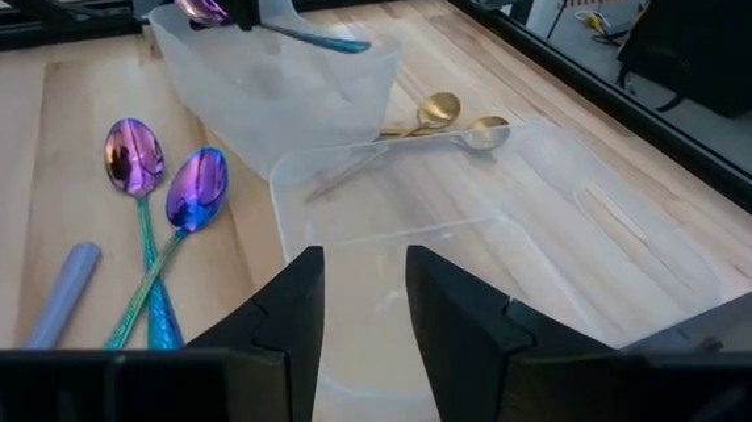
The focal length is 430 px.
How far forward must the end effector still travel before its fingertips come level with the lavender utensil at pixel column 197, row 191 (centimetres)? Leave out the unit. 18.3
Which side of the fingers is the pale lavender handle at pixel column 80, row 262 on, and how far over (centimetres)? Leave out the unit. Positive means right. -17.2
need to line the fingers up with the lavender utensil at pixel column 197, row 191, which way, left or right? left
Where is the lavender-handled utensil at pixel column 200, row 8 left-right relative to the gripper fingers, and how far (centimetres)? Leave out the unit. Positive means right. -11.6
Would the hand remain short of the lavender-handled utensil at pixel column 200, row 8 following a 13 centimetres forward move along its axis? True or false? true
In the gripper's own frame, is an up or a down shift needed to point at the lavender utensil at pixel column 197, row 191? down
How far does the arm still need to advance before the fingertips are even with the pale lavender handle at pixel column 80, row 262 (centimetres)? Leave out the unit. 14.3
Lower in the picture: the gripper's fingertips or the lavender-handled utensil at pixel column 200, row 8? the gripper's fingertips
